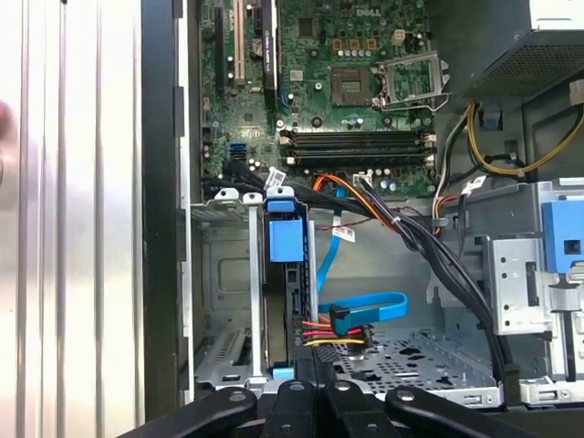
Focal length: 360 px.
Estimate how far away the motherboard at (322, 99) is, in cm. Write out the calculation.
Physical size ≈ 25.0 cm
Opposite edges: (202, 99), (446, 99)
Apparent size = 446 - 202 = 244 px
Depth = focal length · physical size / apparent size = 360 · 25.0 / 244 = 36.9 cm
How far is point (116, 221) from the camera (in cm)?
38.3
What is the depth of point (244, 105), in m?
0.377
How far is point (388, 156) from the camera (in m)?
0.349
